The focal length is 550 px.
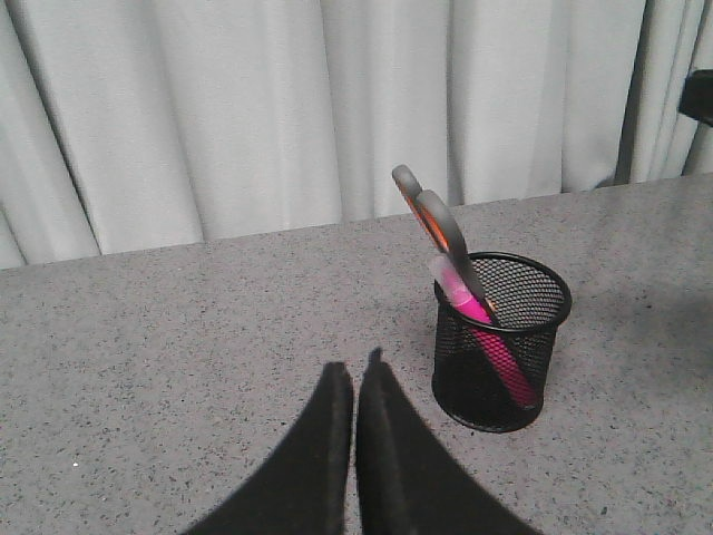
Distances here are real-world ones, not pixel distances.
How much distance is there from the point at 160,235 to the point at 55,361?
0.179m

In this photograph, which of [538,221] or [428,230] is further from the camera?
[538,221]

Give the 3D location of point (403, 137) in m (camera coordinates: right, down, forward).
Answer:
(0.051, -0.118, 0.603)

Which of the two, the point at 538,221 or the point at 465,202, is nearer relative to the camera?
the point at 538,221

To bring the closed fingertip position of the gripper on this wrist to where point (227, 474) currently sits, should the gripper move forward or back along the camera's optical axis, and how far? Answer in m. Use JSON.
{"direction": "forward", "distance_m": 0.243}

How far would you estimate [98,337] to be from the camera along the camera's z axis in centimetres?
47.3

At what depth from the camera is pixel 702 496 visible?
0.341 meters

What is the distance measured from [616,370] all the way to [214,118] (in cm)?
43.8

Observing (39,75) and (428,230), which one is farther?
(39,75)

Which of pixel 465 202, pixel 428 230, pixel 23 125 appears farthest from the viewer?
pixel 465 202

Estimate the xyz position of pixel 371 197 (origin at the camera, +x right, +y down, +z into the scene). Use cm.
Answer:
(1.7, -5.6, 65.0)

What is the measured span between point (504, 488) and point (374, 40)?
415 mm

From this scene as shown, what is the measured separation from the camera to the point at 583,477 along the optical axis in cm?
35.4

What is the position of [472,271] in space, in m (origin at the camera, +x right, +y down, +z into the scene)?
(0.076, 0.017, 0.359)

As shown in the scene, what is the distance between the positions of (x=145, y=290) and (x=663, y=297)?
48.6cm

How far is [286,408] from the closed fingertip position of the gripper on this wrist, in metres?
0.305

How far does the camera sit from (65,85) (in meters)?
0.484

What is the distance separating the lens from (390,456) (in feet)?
0.254

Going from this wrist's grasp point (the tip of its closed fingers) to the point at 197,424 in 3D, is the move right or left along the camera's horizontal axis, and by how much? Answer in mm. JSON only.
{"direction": "left", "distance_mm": 113}

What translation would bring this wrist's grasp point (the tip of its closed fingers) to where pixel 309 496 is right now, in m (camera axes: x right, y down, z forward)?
(-0.005, -0.003, -0.049)

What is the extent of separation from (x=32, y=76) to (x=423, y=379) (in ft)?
1.397

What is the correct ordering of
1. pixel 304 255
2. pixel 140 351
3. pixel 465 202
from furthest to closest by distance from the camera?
pixel 465 202 → pixel 304 255 → pixel 140 351

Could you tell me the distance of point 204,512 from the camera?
338 millimetres

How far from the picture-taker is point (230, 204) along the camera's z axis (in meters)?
0.615

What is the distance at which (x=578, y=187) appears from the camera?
0.738 meters

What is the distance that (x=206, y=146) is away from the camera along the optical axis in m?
0.581

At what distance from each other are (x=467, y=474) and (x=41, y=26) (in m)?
0.515
